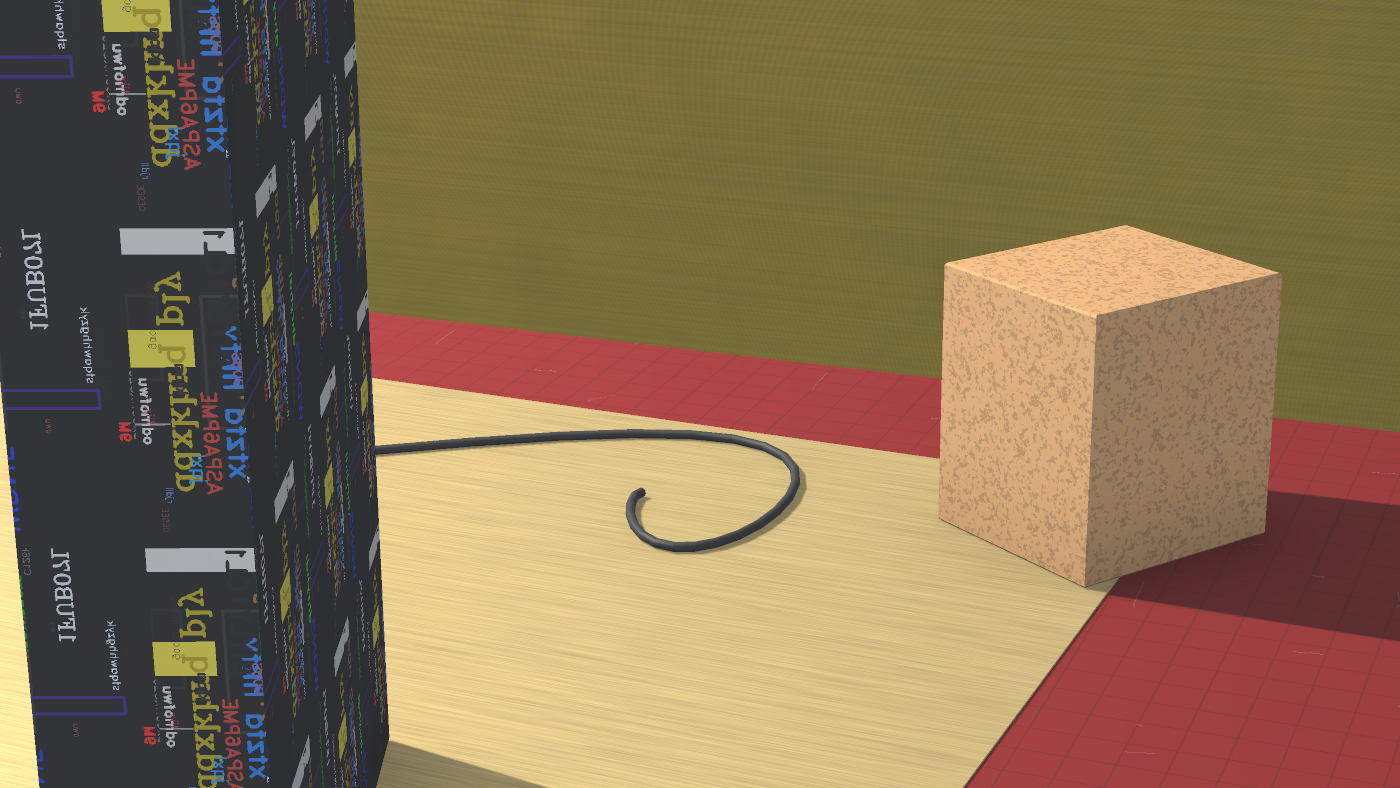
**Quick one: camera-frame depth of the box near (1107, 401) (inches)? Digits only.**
35.8

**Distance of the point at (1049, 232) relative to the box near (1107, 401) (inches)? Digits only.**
17.4

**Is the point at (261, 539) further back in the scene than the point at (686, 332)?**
no

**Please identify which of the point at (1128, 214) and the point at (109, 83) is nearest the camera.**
point at (109, 83)

